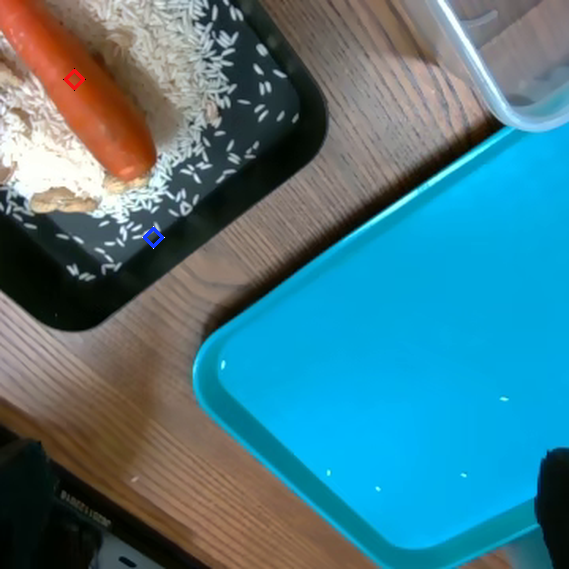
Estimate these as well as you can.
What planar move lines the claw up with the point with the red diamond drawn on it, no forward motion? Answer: 96 mm to the left / 55 mm up.
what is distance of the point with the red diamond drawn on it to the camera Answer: 223 mm.
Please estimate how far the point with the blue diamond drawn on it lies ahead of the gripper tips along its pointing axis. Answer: 203 mm.
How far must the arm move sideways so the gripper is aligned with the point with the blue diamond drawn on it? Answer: 80 mm to the left.
